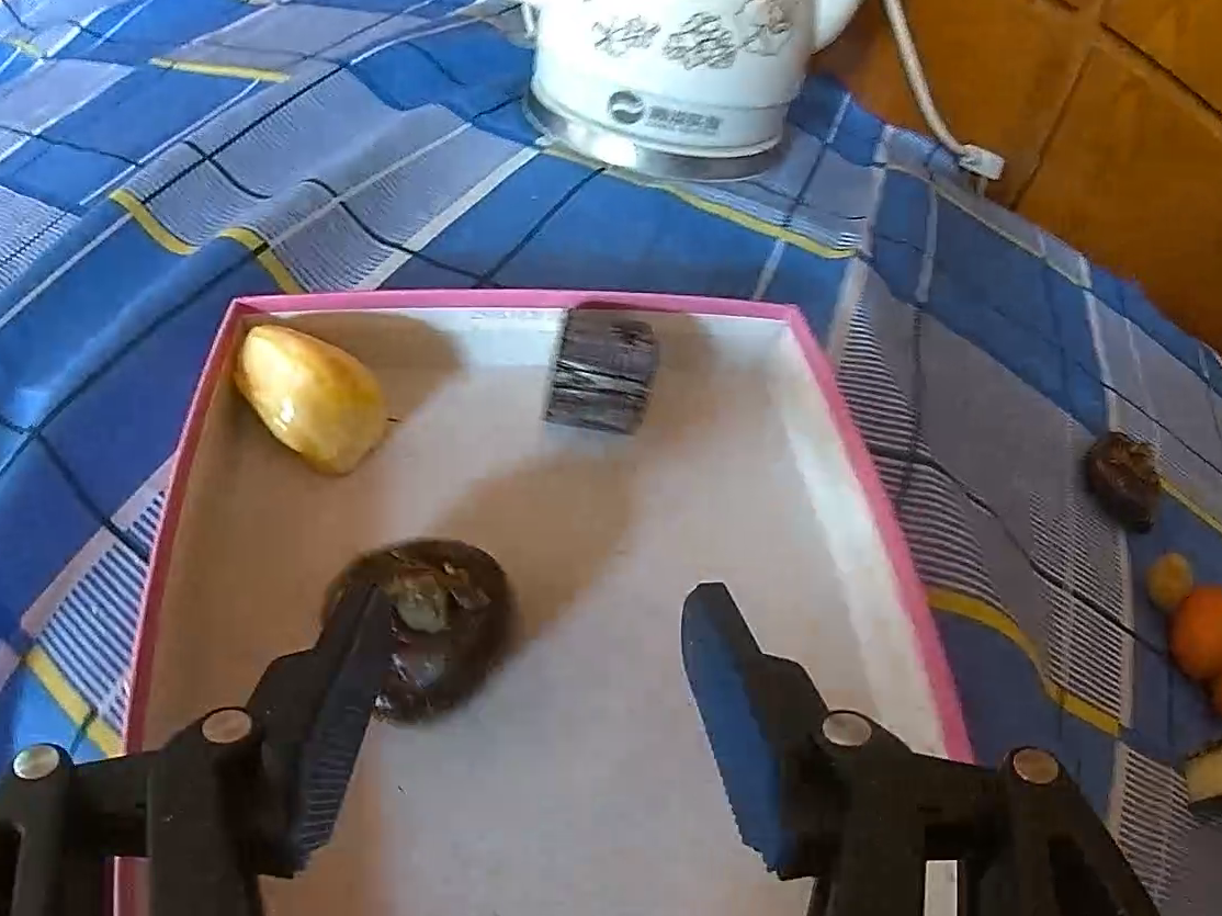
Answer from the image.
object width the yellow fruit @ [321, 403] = 3.1cm
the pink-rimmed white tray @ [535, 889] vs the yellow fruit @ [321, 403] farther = the yellow fruit
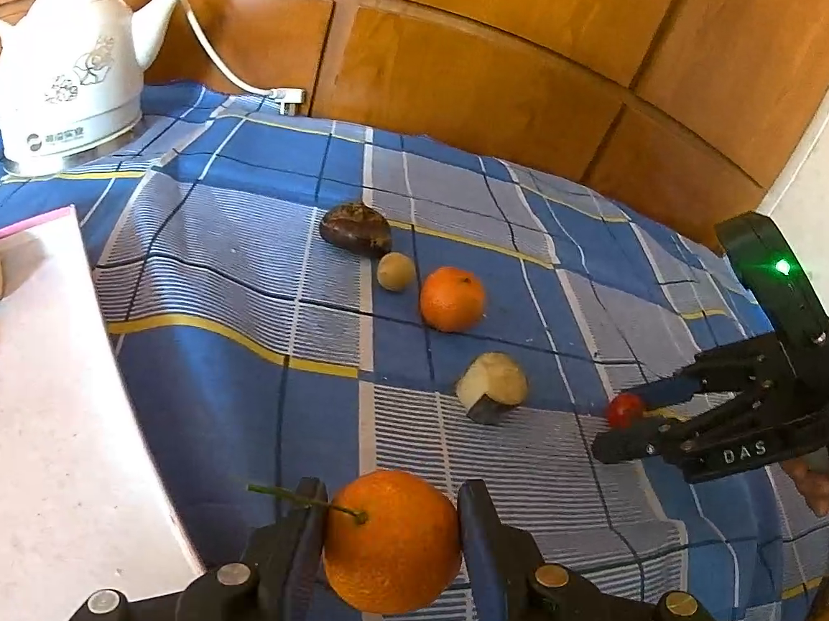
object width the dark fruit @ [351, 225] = 4.9cm
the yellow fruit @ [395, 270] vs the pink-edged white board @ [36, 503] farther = the yellow fruit
